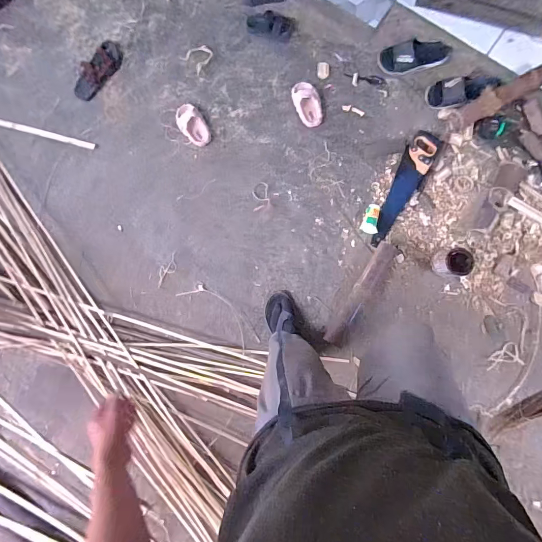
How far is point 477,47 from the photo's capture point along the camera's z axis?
1383mm

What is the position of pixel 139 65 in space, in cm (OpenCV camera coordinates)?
(-55.3, -86.2, 154.1)

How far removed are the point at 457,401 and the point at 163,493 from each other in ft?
4.11

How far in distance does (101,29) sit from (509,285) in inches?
76.73

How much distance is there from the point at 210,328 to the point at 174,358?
0.18 meters

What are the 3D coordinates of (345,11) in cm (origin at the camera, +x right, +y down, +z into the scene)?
(29.5, -102.9, 145.7)

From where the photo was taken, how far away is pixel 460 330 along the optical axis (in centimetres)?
140.7

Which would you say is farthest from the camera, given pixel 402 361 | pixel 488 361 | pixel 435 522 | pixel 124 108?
pixel 124 108

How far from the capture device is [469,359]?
1.40m

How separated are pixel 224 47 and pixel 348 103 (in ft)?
1.87

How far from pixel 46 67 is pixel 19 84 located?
0.14 m

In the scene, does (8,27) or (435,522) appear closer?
(435,522)

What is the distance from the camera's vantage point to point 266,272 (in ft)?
4.83

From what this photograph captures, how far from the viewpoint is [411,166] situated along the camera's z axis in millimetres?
1436

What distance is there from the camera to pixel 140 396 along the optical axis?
1419mm

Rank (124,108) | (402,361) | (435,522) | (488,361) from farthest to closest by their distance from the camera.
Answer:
(124,108), (488,361), (402,361), (435,522)

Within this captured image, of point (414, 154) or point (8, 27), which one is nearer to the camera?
point (414, 154)

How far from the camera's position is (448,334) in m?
1.41

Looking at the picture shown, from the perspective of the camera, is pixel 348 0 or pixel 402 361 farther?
pixel 348 0

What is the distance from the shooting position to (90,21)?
1562mm

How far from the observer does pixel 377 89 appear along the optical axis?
4.848 feet

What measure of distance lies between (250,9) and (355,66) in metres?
0.50

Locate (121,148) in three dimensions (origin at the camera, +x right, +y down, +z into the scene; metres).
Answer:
(-0.629, -0.516, 1.544)
